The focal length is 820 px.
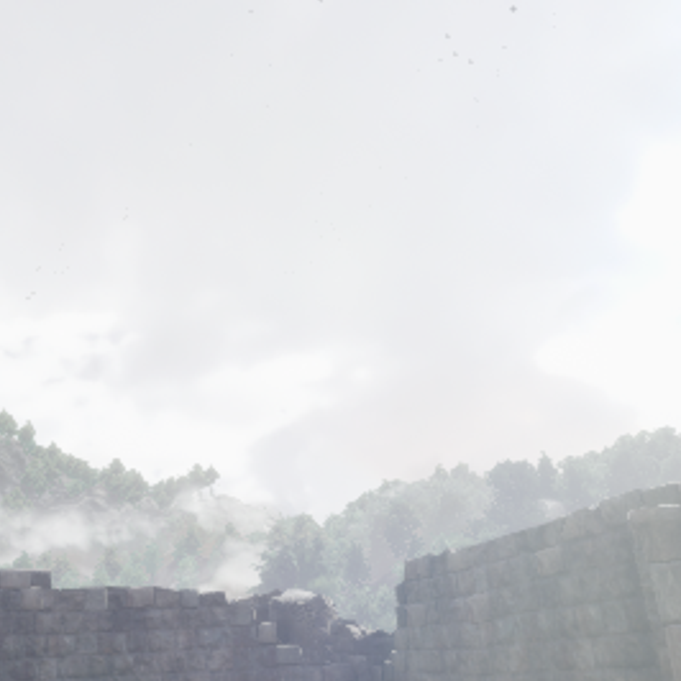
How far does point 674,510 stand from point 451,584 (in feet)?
19.2

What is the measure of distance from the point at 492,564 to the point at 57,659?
28.1ft

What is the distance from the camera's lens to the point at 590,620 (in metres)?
12.0

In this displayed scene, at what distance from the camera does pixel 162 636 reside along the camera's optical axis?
1679 cm

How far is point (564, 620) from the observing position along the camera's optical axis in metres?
12.5

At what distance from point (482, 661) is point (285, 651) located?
16.9 feet

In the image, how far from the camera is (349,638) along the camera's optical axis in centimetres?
1833

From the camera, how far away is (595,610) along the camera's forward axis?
11934 mm

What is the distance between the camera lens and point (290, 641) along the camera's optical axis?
72.6 feet

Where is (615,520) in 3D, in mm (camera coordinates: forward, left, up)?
(11519, -3513, -2375)

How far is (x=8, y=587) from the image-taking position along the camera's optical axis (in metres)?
15.8

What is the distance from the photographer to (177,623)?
55.8ft

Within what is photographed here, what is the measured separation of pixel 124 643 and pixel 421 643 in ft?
19.2

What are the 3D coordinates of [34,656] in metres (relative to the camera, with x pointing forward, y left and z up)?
(15.62, 6.04, -6.15)

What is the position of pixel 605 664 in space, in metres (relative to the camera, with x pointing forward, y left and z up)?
(11.72, -3.40, -4.31)

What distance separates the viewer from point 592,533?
472 inches
